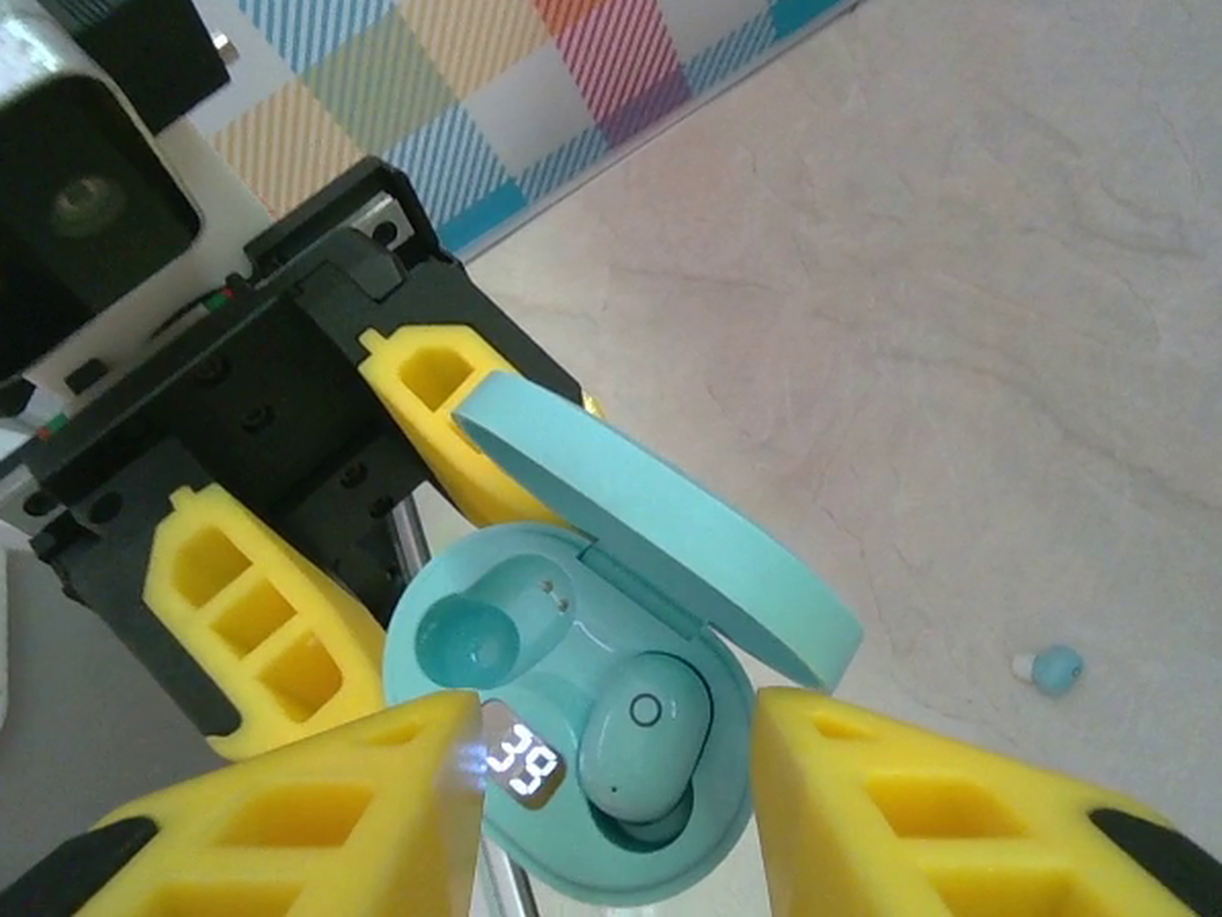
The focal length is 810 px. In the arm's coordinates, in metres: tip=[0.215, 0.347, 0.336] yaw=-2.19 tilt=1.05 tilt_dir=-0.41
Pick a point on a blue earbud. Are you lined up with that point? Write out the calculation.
Blue earbud: at (649, 721)
Spot straight below the gripper: (649, 750)
Offset right in the image: about 0.000 m
Offset up in the image: about 0.003 m
Image right, in the arm's axes = (cos(yaw), sin(yaw)) = (cos(-2.19), sin(-2.19)) = (-0.580, -0.814)
Image up, in the arm's axes = (-sin(yaw), cos(yaw)) = (0.814, -0.580)
Move = offset right * image right + offset up * image up = 0.000 * (-0.580, -0.814) + 0.003 * (0.814, -0.580) = (0.002, -0.002) m
Target = tip + move = (0.215, 0.347) + (0.002, -0.002) = (0.217, 0.345) m
Distance to move = sqrt(0.002^2 + (-0.002)^2) = 0.003 m
Lined up (within 0.02 m)? 0.003 < 0.02, so yes
